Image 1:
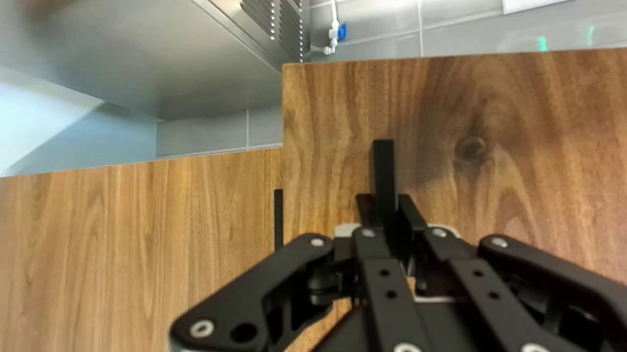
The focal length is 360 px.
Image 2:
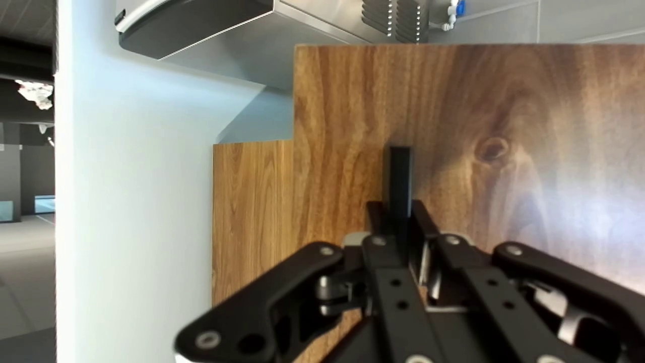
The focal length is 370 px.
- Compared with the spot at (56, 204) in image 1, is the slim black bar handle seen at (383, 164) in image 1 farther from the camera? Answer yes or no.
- No
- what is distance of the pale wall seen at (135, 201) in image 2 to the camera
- 794 mm
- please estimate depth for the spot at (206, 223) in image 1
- 454 mm
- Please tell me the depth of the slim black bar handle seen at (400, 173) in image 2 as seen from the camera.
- 153 mm
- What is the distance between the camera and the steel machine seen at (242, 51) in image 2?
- 689 mm
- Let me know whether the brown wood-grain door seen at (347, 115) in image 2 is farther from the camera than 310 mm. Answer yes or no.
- No
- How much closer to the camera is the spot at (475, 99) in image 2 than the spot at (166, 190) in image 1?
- 308 mm
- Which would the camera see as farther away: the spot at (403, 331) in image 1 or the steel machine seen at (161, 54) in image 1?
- The steel machine seen at (161, 54) in image 1
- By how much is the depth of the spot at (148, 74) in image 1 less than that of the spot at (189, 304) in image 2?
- 309 mm
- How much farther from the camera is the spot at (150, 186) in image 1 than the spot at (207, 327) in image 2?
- 404 mm
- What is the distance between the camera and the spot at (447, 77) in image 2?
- 174 mm
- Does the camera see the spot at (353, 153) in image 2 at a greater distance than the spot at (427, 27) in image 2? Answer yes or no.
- No
